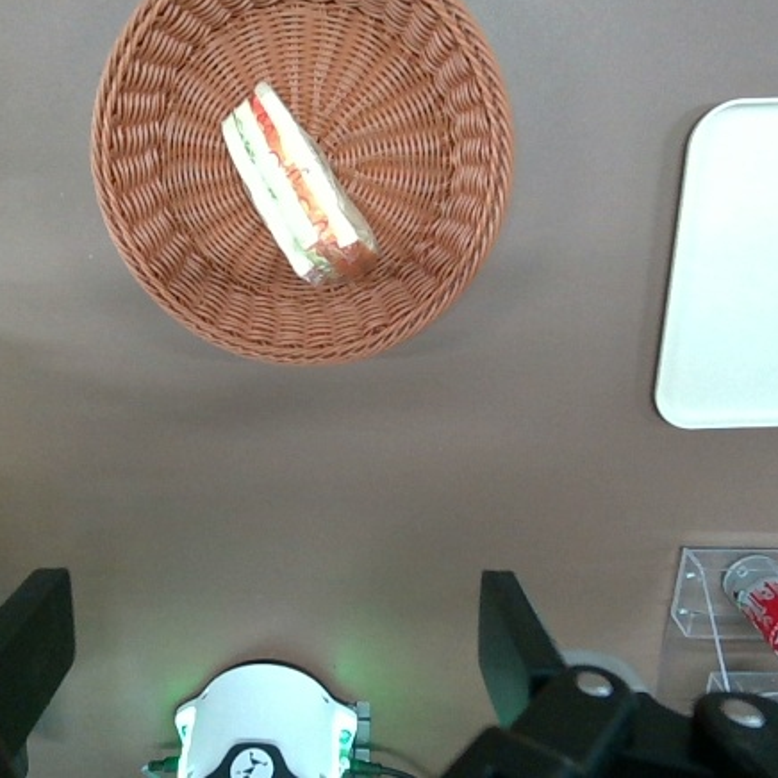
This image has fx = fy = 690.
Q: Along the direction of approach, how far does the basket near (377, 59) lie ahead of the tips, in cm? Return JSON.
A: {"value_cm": 37.2}
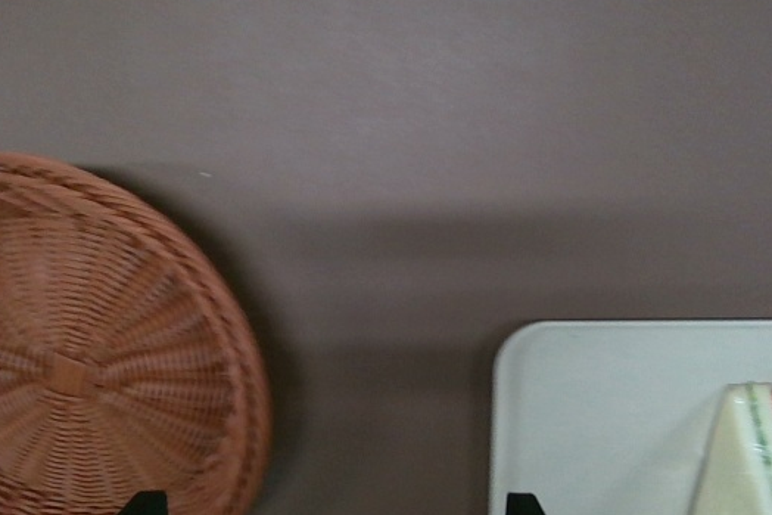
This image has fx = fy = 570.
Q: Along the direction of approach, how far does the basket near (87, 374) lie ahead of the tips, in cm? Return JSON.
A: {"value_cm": 23.3}
